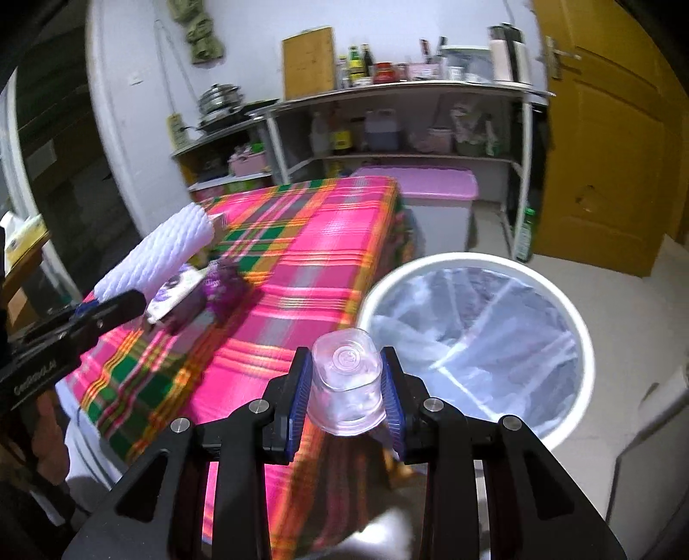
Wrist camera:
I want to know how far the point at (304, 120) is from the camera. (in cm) 118.8
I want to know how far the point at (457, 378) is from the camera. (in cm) 34.8
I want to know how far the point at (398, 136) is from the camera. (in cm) 108.5
